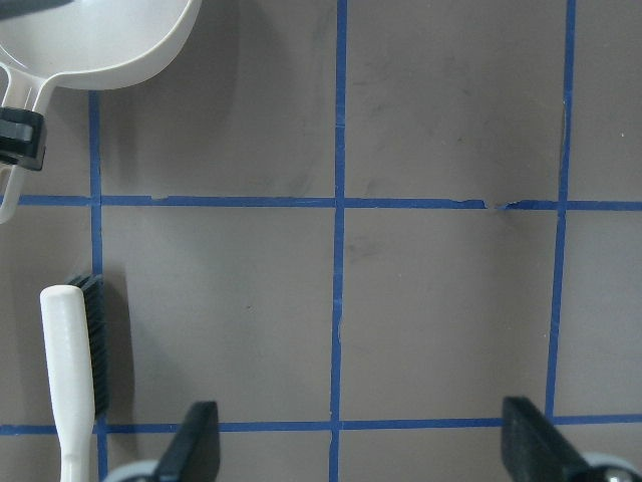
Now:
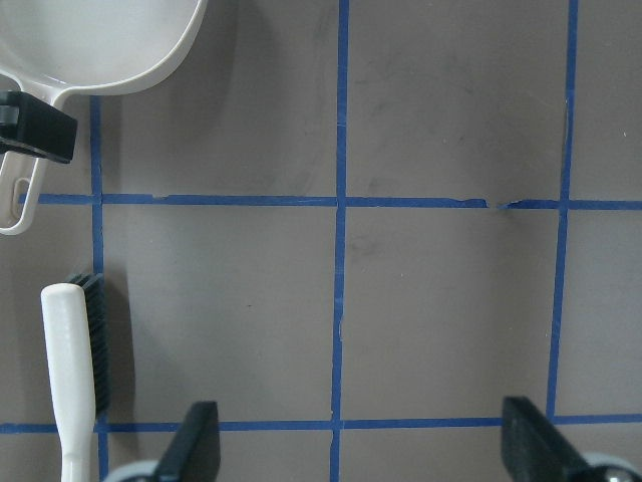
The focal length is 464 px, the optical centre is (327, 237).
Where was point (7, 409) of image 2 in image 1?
[6, 410]
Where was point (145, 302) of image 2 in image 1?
[145, 303]
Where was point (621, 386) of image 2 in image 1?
[620, 386]
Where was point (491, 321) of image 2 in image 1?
[489, 322]
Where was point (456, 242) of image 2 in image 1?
[455, 243]
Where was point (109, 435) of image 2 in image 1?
[109, 436]
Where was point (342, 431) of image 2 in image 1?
[341, 432]
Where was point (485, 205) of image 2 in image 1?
[483, 206]
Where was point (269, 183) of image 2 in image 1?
[268, 184]
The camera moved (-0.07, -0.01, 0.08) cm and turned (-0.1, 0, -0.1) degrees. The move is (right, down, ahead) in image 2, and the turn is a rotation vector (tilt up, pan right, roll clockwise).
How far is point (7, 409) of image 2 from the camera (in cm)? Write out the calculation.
In image 1: (6, 410)
Lens distortion: small
Without the rotation = (6, 410) rotated by (0.1, 0, 0.1) degrees = (6, 409)
Disparity in x = 6 - 7 = -1 px, too small to triangulate
Depth by eye ≈ 47.4 cm
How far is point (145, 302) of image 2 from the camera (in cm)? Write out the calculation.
In image 1: (145, 303)
Lens distortion: small
Without the rotation = (145, 303) rotated by (0.1, 0, 0.1) degrees = (145, 302)
Disparity in x = 145 - 145 = 0 px, too small to triangulate
Depth by eye ≈ 47.3 cm
